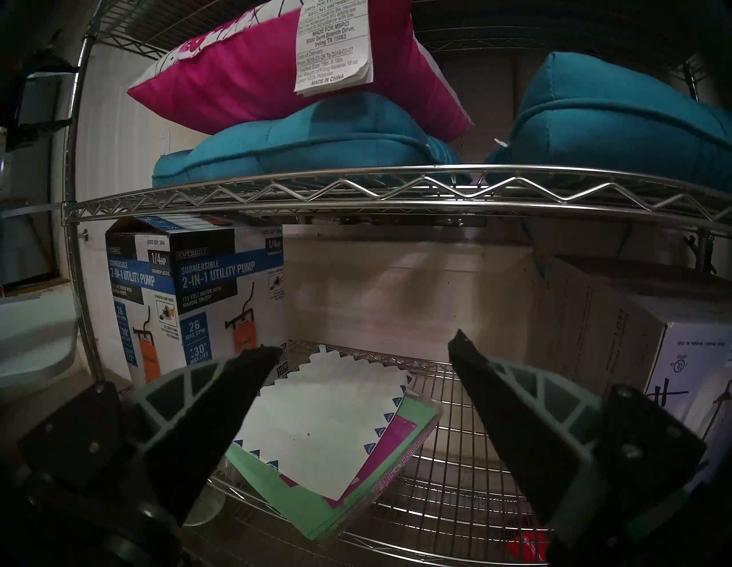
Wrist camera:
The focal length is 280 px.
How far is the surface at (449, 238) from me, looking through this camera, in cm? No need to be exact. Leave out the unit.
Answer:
67
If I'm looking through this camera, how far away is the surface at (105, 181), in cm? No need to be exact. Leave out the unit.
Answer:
114
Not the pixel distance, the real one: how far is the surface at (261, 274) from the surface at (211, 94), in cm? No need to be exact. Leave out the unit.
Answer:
29
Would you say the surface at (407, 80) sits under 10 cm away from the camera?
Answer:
no
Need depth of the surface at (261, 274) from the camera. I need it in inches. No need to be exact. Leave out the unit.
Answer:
20
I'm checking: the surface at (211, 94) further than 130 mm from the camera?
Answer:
yes
